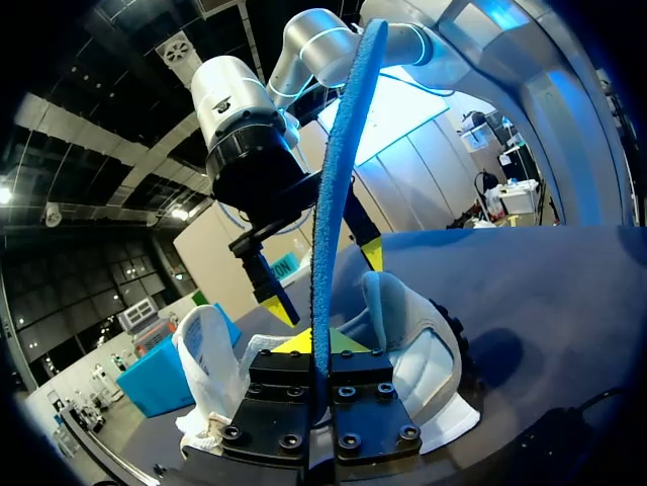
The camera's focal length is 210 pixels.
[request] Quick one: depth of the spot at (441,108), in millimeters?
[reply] About 1301 millimeters from the camera.
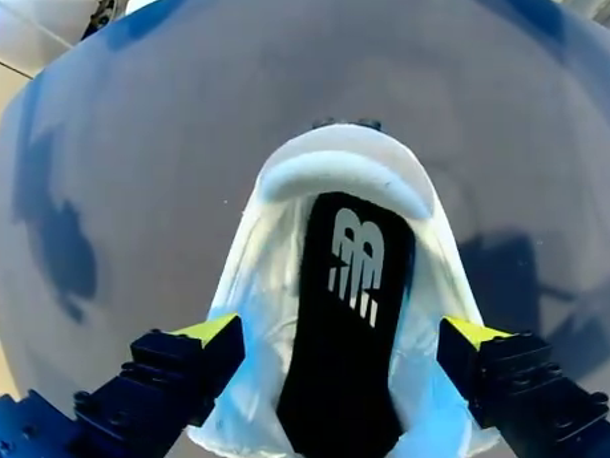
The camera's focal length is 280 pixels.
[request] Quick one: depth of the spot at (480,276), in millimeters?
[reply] About 166 millimeters from the camera.
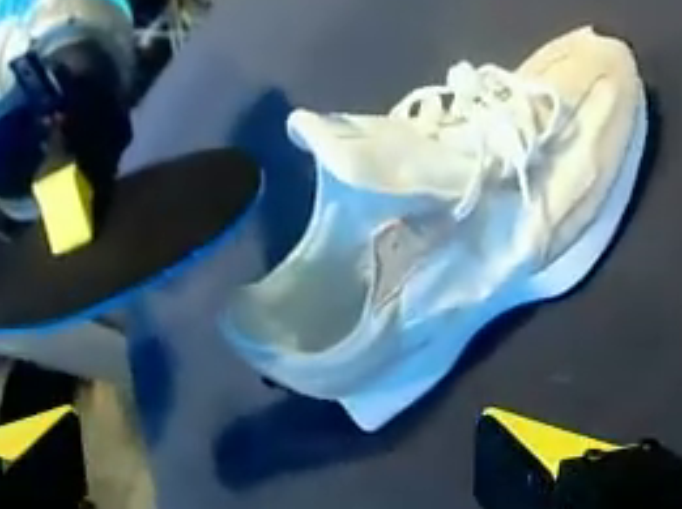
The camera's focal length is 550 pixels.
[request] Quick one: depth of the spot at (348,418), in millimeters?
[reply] About 369 millimeters from the camera.
